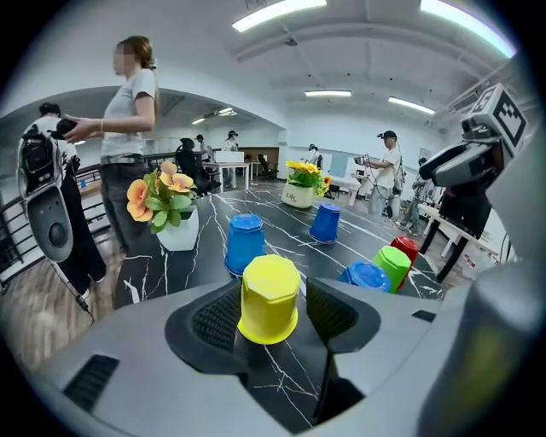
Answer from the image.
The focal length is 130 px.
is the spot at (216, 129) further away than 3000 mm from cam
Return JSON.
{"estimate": true}
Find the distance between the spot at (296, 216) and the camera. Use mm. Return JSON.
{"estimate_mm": 407}
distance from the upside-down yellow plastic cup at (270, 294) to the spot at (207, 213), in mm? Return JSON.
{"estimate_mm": 353}
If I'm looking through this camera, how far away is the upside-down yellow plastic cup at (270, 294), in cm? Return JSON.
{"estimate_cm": 8}
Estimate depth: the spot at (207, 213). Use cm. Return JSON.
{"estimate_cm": 37}
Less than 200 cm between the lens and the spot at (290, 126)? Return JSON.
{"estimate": false}
